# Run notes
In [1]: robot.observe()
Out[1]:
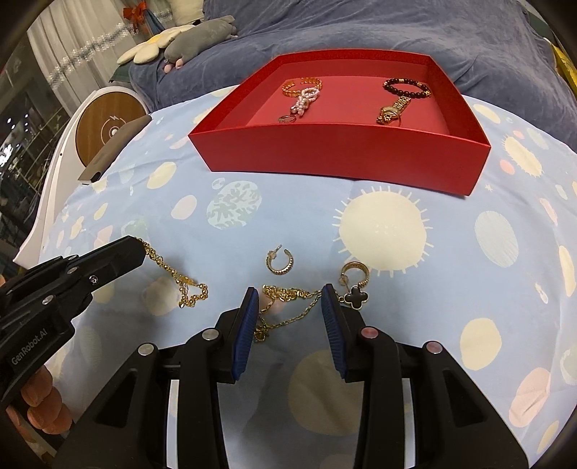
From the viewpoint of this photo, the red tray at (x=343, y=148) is 0.140 m away.
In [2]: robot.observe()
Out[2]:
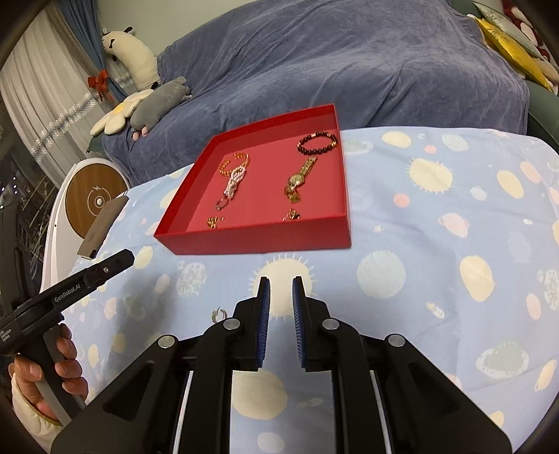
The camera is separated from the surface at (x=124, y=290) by 0.279 m.
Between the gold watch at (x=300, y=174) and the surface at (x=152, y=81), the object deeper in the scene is the surface at (x=152, y=81).
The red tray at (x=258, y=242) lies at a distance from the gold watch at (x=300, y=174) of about 0.121 m.
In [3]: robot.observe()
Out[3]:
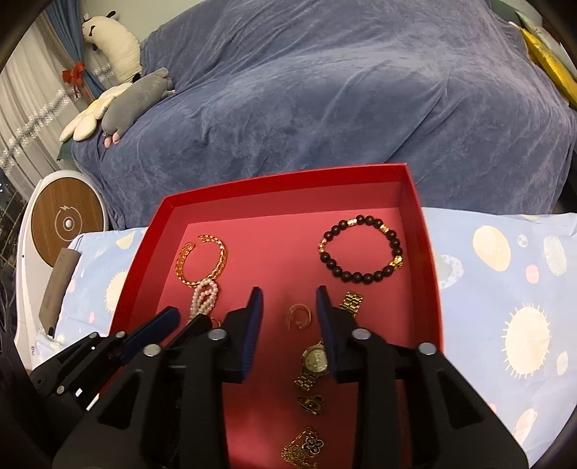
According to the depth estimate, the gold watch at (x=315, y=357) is 0.129 m from the camera.
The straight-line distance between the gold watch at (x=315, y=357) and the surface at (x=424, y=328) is 0.071 m.
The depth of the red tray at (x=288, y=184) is 0.181 m.
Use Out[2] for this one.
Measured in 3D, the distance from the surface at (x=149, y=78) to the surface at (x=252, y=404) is 1.992 m.
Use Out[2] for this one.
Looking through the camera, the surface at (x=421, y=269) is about 0.163 m away.
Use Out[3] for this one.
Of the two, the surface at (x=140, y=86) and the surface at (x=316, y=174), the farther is the surface at (x=140, y=86).
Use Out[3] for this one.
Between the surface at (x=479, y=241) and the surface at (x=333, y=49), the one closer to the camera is the surface at (x=479, y=241).
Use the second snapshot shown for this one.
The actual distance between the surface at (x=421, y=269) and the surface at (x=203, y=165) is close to 0.361 m.
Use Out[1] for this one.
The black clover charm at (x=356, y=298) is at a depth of 0.120 m.
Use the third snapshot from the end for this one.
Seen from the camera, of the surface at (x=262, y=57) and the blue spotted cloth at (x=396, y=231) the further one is the surface at (x=262, y=57).
